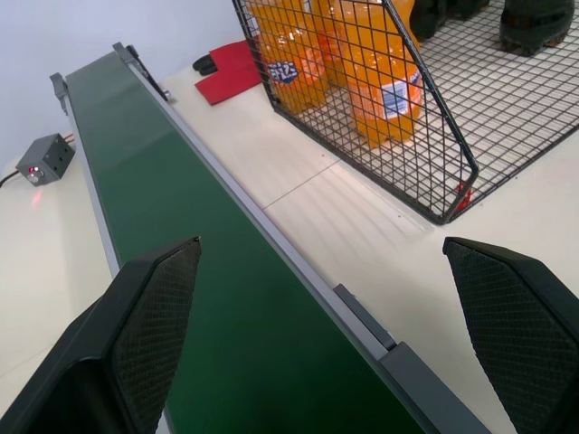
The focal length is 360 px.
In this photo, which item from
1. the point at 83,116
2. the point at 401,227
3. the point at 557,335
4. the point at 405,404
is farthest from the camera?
the point at 83,116

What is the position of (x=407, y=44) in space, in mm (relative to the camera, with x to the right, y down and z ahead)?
(60, -89, 180)

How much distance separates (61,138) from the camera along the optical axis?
488mm

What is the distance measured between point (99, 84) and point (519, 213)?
0.485 meters

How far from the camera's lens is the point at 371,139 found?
1.048ft

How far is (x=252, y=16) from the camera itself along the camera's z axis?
0.337 metres

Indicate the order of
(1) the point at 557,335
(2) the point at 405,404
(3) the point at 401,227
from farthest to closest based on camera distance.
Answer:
(3) the point at 401,227 → (2) the point at 405,404 → (1) the point at 557,335

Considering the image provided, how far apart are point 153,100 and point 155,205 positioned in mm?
177

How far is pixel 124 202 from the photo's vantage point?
257 millimetres

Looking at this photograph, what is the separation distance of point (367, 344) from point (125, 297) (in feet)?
0.347

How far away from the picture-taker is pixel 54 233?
40.2 centimetres

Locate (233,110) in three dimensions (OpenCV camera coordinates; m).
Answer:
(-0.071, -0.137, 0.452)

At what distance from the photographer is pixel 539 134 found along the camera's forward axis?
286 millimetres

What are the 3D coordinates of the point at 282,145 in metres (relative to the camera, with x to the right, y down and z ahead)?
(-0.007, -0.078, 0.376)

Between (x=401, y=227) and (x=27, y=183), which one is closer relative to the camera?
(x=401, y=227)

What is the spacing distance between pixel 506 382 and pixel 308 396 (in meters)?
0.080

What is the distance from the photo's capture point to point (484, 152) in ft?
0.955

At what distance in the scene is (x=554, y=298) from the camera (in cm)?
6.6

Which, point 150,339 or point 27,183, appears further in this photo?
point 27,183

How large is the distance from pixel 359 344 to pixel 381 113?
214mm

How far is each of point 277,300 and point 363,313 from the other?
40 mm

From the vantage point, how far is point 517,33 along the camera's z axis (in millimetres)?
342

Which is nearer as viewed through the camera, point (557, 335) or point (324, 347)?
point (557, 335)
